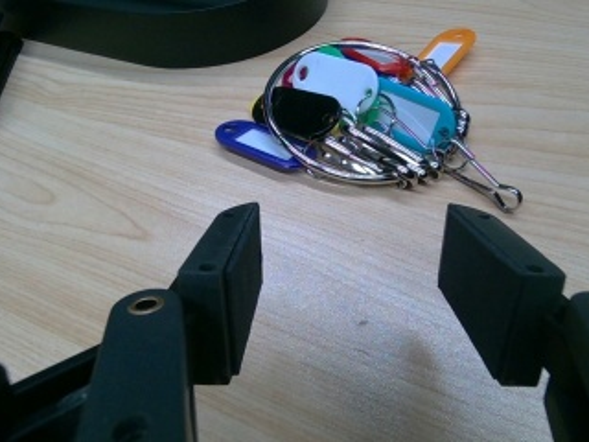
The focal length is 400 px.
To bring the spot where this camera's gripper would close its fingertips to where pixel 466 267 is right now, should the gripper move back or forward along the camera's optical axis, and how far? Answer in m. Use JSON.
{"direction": "back", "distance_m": 0.026}

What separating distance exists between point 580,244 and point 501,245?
0.080m

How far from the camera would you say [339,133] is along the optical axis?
15.7cm

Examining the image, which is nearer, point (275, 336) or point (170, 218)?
point (275, 336)

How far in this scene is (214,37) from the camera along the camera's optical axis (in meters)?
0.207

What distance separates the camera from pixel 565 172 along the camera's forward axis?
151mm

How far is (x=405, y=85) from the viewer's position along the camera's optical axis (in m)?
0.178

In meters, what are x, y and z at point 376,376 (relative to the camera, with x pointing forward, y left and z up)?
(0.113, -0.024, -0.045)

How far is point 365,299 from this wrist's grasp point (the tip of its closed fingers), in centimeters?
2.6

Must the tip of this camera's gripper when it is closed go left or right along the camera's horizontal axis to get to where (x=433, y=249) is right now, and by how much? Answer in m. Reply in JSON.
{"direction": "right", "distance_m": 0.032}

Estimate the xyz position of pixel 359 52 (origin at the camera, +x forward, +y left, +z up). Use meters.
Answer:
(0.198, -0.033, 0.084)

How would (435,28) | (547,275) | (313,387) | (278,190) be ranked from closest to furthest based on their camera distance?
(547,275), (313,387), (278,190), (435,28)

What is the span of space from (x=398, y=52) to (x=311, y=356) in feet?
0.488

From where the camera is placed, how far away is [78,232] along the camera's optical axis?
15.7cm

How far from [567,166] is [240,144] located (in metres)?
0.133

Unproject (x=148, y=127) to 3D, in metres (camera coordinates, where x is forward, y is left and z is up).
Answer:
(0.192, 0.068, 0.044)

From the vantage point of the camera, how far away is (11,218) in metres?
0.165

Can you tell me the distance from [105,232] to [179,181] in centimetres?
3.4

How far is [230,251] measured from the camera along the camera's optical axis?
7.9cm

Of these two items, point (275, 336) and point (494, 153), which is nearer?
point (275, 336)

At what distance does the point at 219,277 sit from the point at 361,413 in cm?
6.5

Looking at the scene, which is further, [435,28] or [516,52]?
[435,28]

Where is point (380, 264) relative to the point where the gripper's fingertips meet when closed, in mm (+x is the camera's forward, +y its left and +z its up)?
(23, -13, -8)

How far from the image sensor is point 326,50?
185 mm

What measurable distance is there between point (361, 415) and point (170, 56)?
0.643 ft

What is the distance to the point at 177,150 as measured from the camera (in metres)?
0.181

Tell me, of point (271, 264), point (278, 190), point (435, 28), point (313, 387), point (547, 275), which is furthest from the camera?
point (435, 28)
